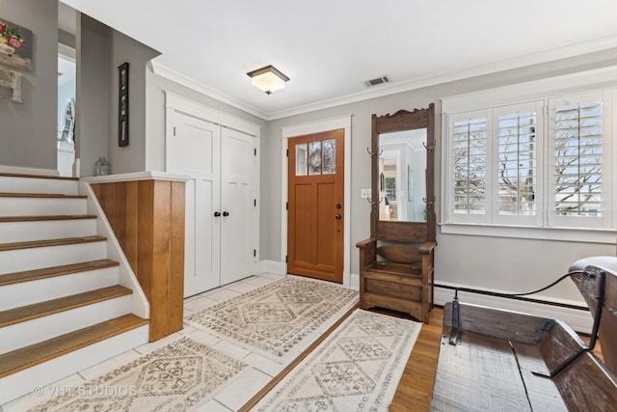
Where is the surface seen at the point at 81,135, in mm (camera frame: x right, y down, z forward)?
(-2654, -823, 3057)

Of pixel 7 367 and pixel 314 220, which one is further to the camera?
pixel 314 220

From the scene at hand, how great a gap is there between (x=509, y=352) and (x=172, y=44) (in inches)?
121

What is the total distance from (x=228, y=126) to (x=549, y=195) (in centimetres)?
350

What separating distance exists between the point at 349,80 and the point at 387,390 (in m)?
2.86

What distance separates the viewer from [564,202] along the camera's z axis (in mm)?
2275

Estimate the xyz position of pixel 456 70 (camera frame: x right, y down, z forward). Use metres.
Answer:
(1.51, -1.37, 2.66)

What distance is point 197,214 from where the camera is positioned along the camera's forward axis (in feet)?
9.98

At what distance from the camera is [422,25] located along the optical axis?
79.4 inches

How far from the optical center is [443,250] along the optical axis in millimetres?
2785

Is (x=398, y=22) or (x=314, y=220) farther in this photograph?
(x=314, y=220)

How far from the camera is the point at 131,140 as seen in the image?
2779 mm

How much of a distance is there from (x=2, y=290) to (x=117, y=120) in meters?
2.02

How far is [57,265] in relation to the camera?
6.82 feet

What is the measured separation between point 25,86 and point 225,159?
2.43 metres

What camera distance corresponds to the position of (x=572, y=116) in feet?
7.39

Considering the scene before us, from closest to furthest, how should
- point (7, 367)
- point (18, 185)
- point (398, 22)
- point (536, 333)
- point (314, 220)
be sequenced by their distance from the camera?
1. point (536, 333)
2. point (7, 367)
3. point (398, 22)
4. point (18, 185)
5. point (314, 220)

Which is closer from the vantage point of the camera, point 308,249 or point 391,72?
point 391,72

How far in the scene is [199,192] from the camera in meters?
3.07

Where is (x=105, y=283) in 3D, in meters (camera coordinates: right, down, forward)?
(-1.67, 0.64, 2.16)

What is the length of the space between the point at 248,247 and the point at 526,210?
3.23 metres

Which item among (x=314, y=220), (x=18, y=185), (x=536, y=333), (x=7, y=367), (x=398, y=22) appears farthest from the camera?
(x=314, y=220)

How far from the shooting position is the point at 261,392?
150cm
